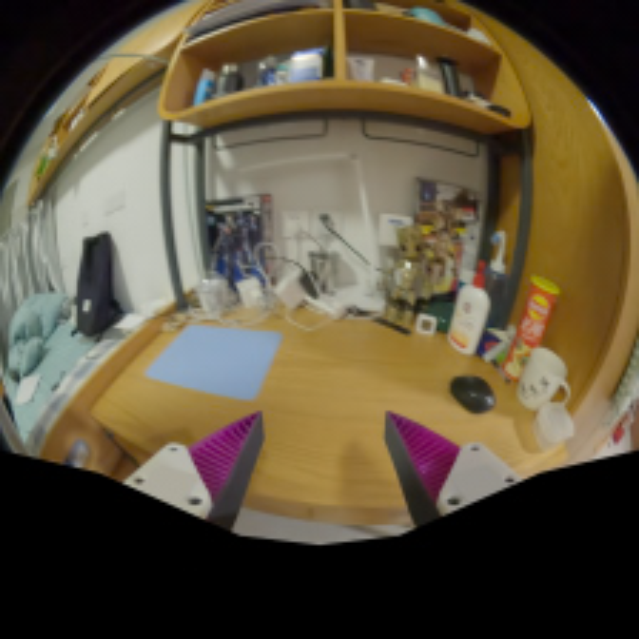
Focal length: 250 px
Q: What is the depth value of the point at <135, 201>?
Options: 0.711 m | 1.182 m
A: 0.711 m
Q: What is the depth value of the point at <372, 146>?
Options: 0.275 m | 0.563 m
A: 0.563 m
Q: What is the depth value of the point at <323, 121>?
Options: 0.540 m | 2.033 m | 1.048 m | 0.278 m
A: 0.540 m
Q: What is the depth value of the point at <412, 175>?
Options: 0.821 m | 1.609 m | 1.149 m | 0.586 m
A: 0.586 m
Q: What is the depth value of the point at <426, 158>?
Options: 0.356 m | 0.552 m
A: 0.552 m
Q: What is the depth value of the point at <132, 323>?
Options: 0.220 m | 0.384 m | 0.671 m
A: 0.671 m
